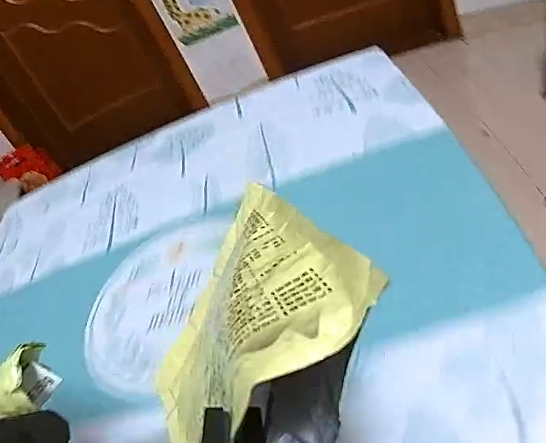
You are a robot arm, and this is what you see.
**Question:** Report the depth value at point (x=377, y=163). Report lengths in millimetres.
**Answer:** 480 mm

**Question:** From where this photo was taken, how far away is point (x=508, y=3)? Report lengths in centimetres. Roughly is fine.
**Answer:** 197 cm

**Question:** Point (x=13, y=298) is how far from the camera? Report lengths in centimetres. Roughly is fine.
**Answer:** 55 cm

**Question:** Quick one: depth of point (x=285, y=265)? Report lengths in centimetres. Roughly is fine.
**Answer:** 13 cm

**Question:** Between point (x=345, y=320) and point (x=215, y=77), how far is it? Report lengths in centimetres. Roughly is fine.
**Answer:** 208 cm

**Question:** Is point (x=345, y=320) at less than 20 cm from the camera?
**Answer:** Yes

